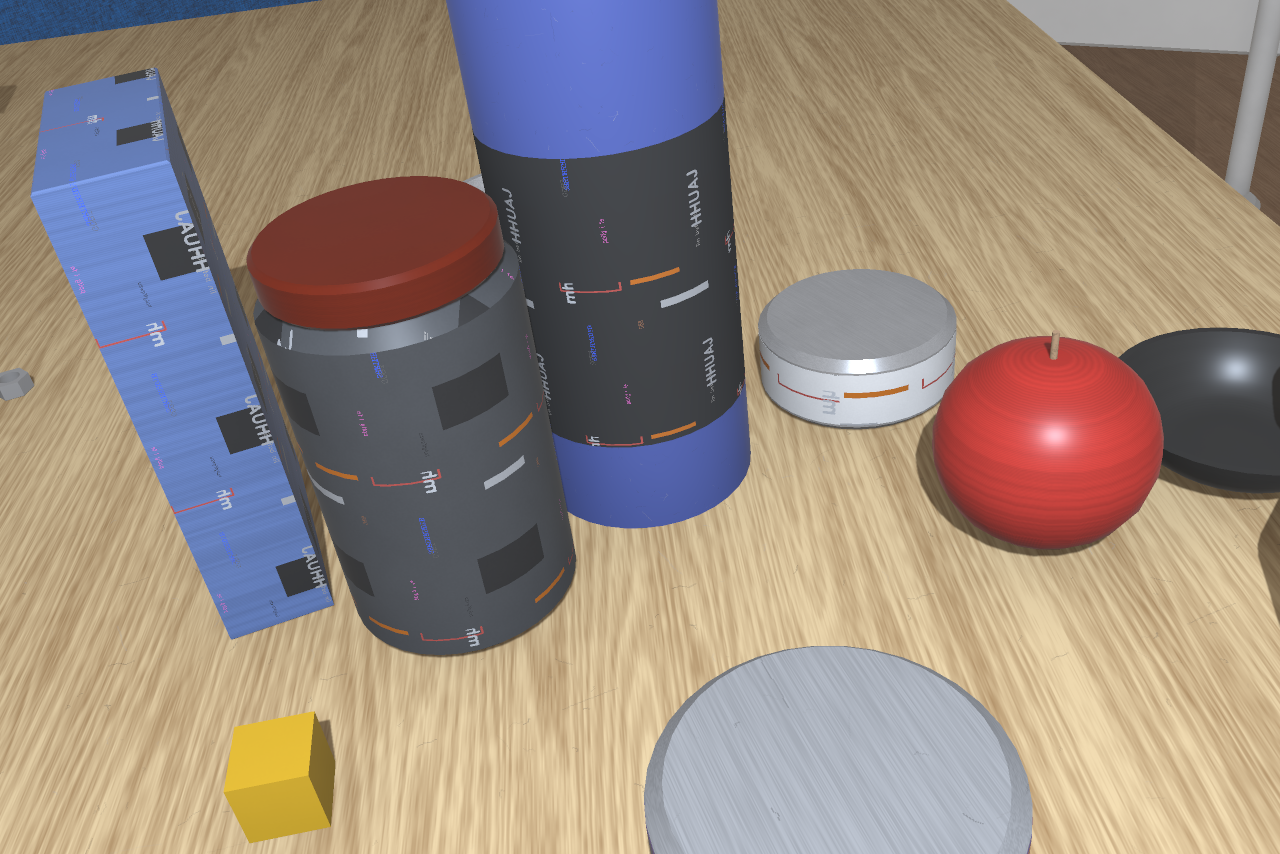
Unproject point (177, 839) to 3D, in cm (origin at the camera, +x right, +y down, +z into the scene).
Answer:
(-14.4, 12.9, 36.3)

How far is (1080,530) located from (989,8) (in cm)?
65.7

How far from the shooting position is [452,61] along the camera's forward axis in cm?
97.0

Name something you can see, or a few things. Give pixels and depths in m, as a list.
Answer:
- nut [15,384]: 0.594 m
- box [178,343]: 0.367 m

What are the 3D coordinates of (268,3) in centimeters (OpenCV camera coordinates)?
(-111.3, -126.9, 348.9)

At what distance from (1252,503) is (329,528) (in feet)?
1.096

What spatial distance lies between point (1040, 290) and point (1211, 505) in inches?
6.61

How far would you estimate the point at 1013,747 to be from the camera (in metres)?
0.228

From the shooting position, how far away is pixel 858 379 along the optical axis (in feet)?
1.558

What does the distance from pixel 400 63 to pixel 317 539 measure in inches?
24.55

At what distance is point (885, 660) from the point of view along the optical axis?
245mm

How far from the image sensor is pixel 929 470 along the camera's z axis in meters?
0.467

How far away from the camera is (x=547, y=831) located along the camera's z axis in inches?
13.79

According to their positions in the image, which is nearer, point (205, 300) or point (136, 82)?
point (205, 300)

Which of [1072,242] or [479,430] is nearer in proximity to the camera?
[479,430]

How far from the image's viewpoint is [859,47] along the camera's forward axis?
883 mm

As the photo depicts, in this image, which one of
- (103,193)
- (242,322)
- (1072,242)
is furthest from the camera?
(1072,242)

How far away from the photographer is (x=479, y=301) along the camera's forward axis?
34.7 cm
